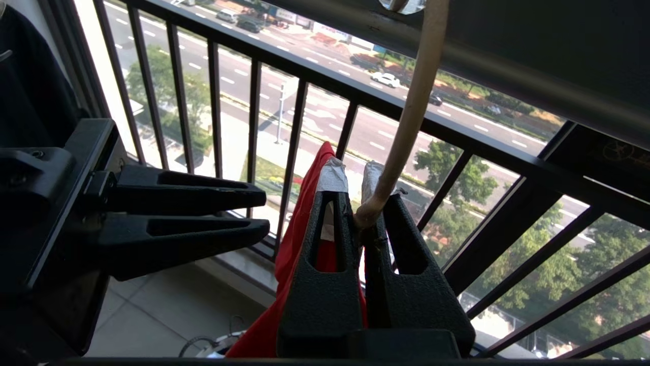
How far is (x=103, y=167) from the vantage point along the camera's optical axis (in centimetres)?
16.0

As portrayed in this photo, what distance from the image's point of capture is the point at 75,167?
0.470 feet

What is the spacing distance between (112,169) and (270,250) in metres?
1.271

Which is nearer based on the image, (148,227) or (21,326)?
(21,326)

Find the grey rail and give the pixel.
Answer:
(507, 66)

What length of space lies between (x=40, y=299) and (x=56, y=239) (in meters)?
0.021

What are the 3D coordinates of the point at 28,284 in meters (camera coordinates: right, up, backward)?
(-0.097, -0.032, -0.102)

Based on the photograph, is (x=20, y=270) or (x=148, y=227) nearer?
(x=20, y=270)

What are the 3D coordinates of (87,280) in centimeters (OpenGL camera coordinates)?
(-10.1, -4.0, -13.3)

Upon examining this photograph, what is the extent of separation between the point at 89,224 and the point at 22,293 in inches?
1.66

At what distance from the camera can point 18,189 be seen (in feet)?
0.394

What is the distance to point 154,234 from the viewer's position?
0.151m

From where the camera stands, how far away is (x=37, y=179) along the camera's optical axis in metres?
0.125

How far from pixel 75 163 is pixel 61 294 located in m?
0.060

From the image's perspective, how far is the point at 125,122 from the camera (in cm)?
140.5

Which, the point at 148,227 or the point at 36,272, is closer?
the point at 36,272

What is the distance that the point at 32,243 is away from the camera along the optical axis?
114mm

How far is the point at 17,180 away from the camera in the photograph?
0.124 m
